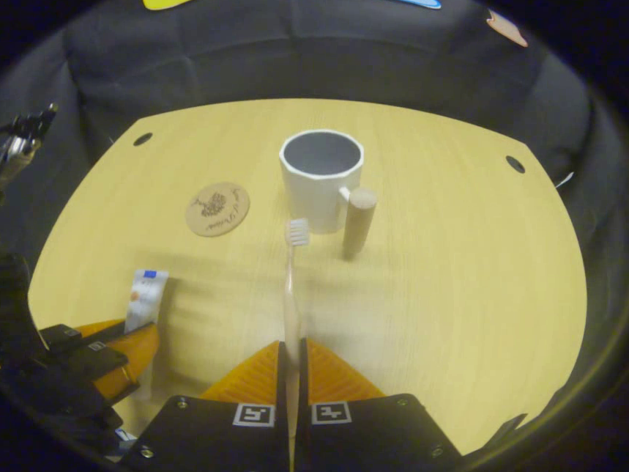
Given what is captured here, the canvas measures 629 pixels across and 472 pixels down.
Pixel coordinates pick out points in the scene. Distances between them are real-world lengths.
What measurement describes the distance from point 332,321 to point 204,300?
5.73 inches

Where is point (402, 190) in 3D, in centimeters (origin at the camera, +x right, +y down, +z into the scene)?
(12.9, -7.4, 32.2)

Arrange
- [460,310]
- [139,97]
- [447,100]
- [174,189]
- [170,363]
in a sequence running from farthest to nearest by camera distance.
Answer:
[139,97] > [447,100] > [174,189] > [460,310] > [170,363]

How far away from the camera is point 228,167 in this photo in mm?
351

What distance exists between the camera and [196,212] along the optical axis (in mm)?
300

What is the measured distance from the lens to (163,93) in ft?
1.58

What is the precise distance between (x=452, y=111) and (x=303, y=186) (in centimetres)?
53.7

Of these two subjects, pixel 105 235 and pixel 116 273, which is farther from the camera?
pixel 105 235

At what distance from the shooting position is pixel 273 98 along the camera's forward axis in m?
0.51

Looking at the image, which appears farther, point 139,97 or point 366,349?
point 139,97

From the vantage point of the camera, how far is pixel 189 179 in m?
0.34

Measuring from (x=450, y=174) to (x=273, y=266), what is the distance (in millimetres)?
335

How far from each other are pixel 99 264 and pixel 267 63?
60.4 centimetres

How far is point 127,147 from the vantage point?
1.369ft

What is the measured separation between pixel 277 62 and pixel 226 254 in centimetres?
52.3

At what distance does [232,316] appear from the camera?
0.23 metres

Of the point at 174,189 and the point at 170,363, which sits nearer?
the point at 170,363

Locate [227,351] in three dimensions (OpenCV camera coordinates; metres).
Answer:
(-0.089, 0.138, 0.208)

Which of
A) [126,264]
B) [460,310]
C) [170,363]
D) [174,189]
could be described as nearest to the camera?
[170,363]

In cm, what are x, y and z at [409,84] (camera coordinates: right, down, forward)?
(23.6, -40.3, 41.2)

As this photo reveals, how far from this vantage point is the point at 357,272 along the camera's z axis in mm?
256

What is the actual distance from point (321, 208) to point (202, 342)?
20.9 centimetres

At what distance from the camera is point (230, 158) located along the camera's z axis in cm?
36.4
